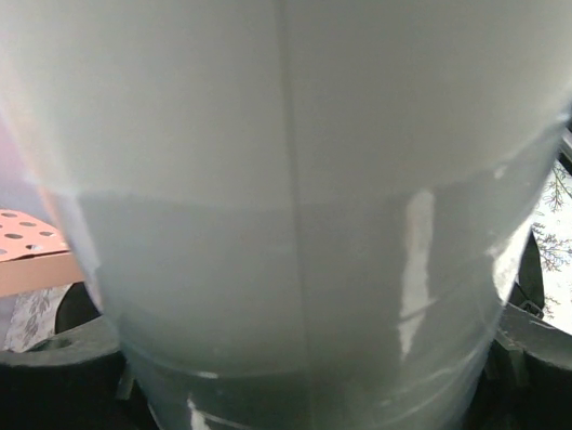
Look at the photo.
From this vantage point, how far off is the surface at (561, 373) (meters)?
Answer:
It's about 0.059 meters away.
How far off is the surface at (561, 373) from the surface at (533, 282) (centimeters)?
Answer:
Roughly 32.5 centimeters in a straight line.
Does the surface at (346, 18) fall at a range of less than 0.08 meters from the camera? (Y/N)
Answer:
Y
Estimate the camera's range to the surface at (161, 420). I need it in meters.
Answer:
That's 0.086 meters.
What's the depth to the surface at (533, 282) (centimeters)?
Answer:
The camera is 34.2 centimeters from the surface at (533, 282).
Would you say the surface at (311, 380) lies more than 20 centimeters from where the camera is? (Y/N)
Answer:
N
